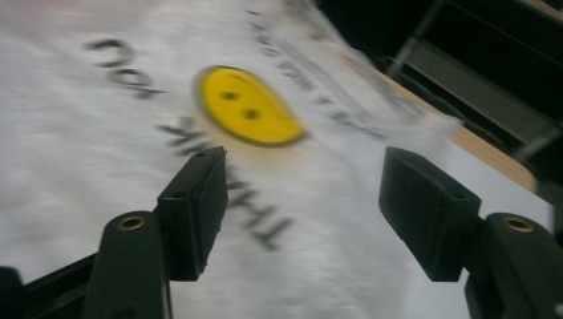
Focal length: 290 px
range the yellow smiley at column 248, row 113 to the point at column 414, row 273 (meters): 0.197
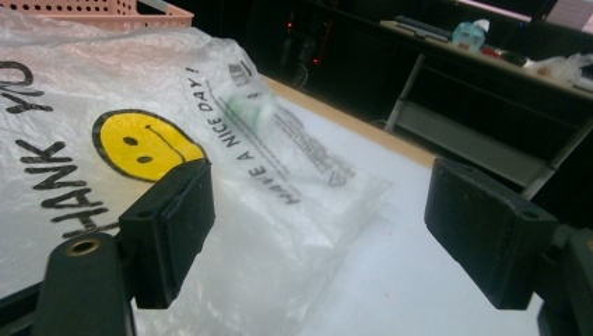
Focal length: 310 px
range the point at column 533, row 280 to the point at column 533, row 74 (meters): 1.217
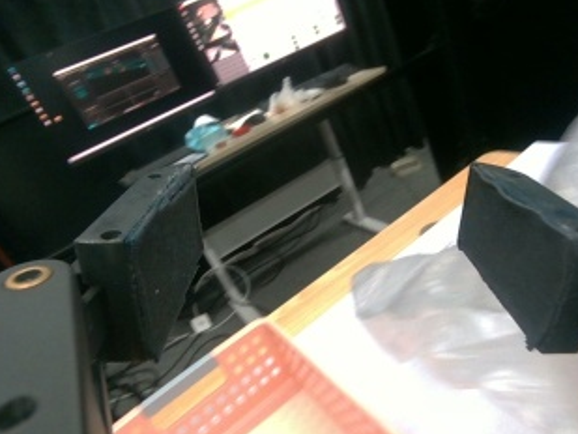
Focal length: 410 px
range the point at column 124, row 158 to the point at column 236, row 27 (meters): 0.761
